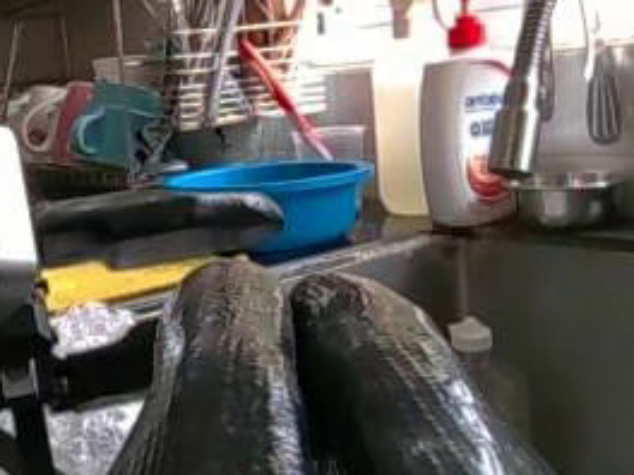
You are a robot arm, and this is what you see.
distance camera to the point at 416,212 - 82 centimeters
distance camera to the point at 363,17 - 91 centimeters
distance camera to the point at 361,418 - 7 centimeters
